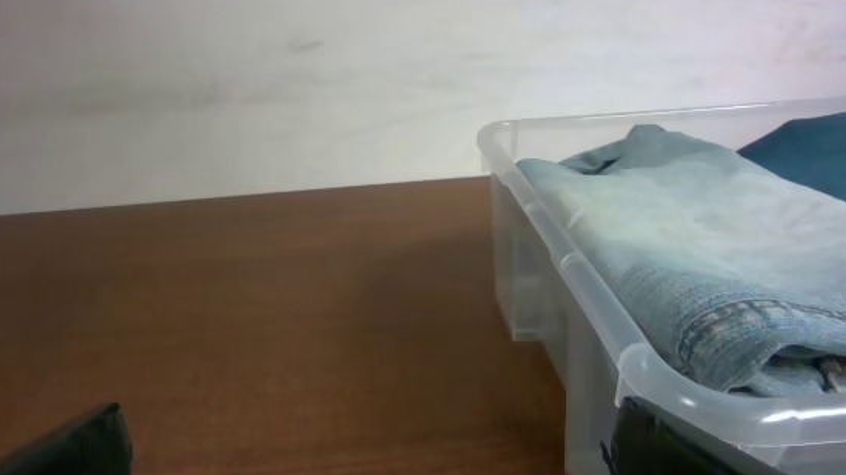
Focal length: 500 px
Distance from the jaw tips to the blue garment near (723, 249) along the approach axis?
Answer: 0.120 meters.
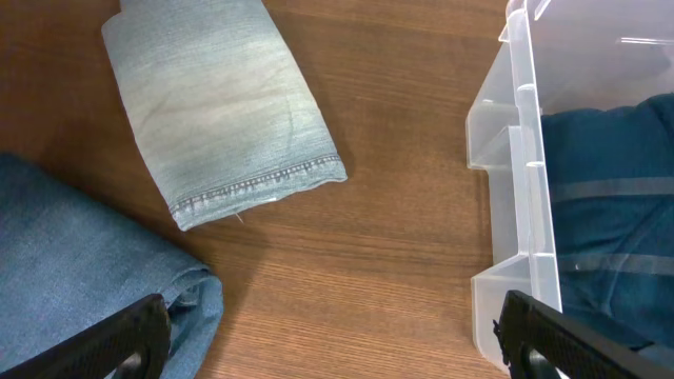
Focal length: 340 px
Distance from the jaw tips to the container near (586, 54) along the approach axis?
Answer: 0.229 meters.
